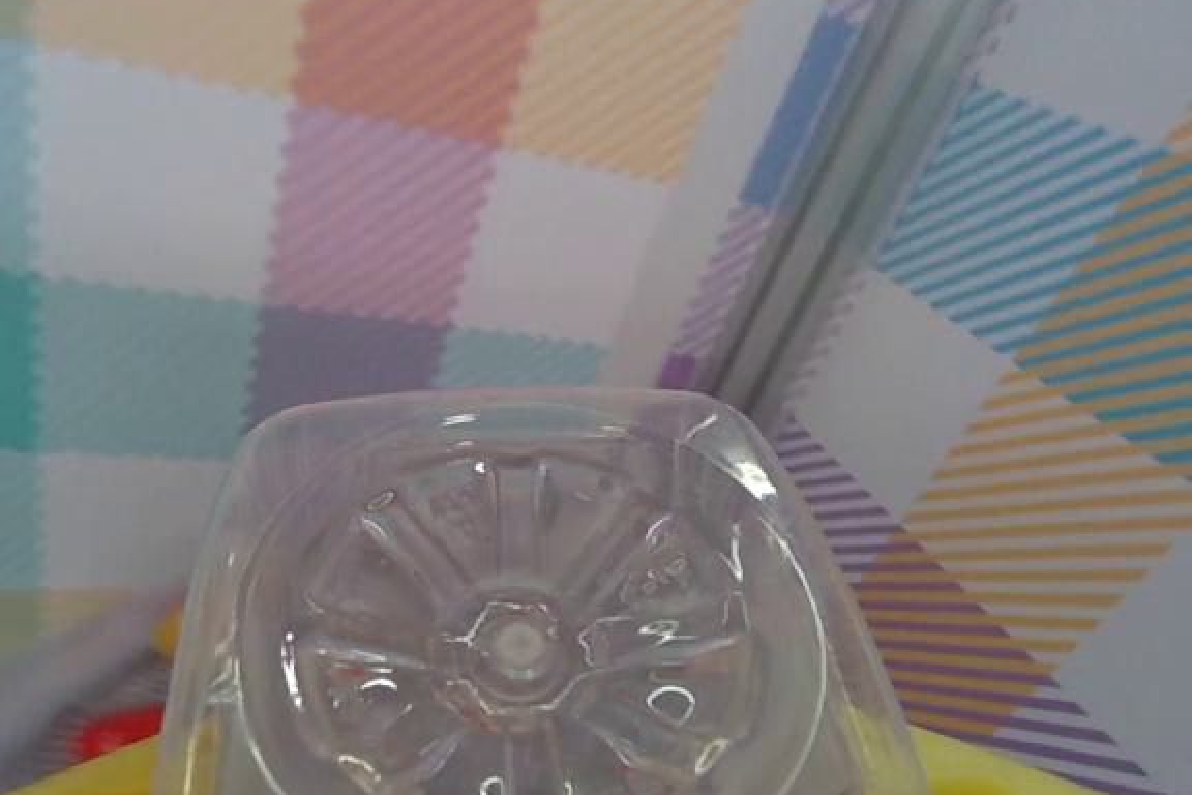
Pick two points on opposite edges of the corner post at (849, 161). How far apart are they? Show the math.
True size ≈ 5.3 cm
Endpoints: (808, 141), (910, 192)
Size in pixels = √((910 - 808)² + (192 - 141)²) = 114 px
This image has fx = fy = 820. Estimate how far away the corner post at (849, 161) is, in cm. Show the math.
Distance from the camera = focal length × true size / size in pixels = 820 × 5.3 / 114 = 38.1 cm
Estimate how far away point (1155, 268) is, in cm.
28.4
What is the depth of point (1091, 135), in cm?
30.5
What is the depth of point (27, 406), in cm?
35.1
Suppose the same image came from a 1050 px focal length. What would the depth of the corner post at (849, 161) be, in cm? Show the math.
Distance from the camera = focal length × true size / size in pixels = 1050 × 5.3 / 114 = 48.8 cm
